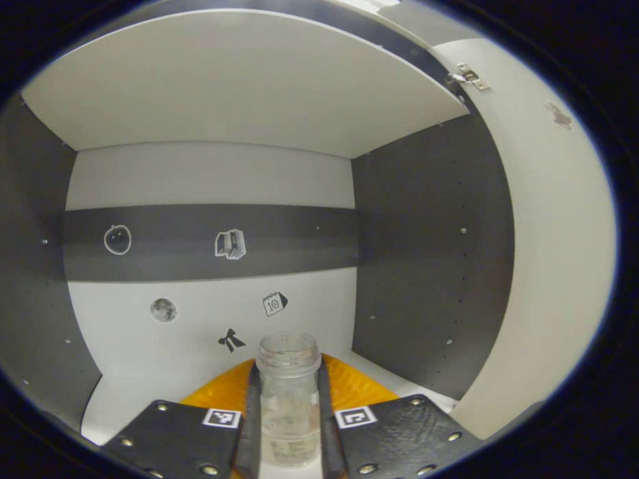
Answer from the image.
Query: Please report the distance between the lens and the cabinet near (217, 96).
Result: The camera is 175 millimetres from the cabinet near (217, 96).
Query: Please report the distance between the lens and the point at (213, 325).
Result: The camera is 274 millimetres from the point at (213, 325).
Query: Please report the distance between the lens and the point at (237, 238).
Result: The camera is 298 millimetres from the point at (237, 238).
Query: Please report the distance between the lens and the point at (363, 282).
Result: The camera is 395 millimetres from the point at (363, 282).
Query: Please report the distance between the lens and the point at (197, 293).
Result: The camera is 266 millimetres from the point at (197, 293).
